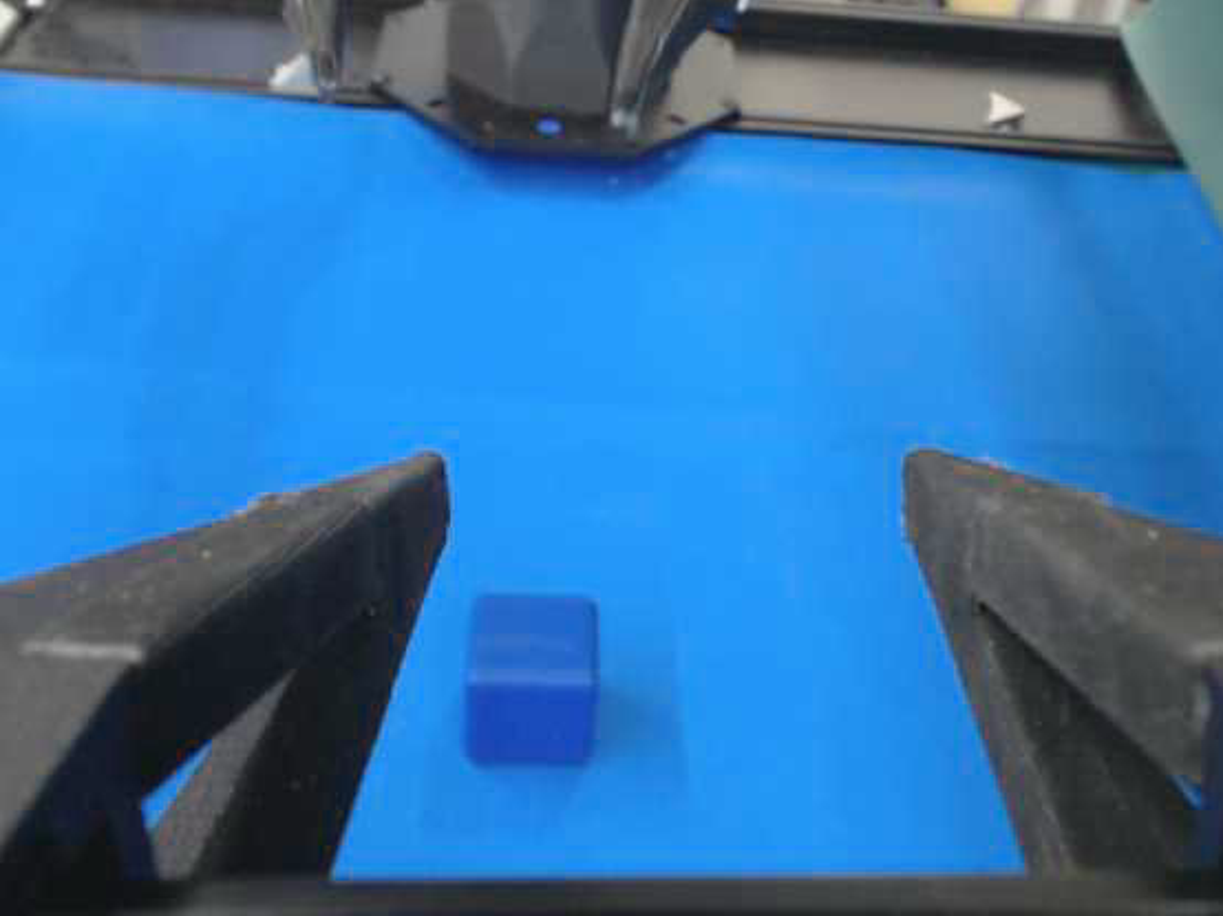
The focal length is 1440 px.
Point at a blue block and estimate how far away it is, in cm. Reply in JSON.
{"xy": [533, 680], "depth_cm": 41.1}
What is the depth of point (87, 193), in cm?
64.5
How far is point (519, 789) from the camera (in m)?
0.43
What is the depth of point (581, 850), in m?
0.42
